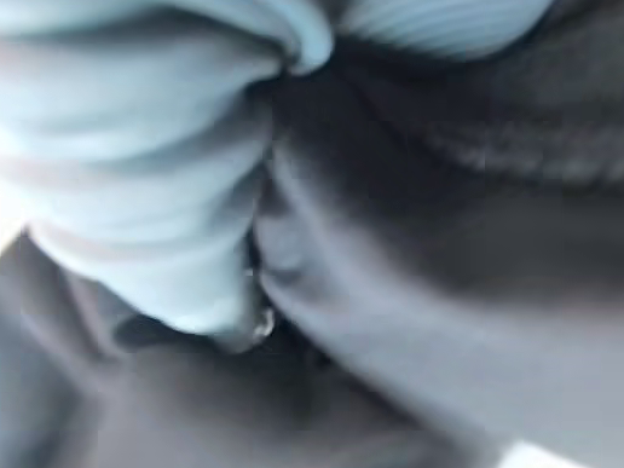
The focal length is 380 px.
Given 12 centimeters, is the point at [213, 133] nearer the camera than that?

Yes

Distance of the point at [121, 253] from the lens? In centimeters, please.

About 7.7 centimeters from the camera.

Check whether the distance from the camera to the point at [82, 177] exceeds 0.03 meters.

Yes

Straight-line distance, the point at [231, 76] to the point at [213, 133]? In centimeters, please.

I get 1.0 centimeters.

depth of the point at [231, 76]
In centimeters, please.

Depth: 6.6 centimeters.

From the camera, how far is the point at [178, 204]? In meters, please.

The point at [178, 204] sits about 0.072 meters away.

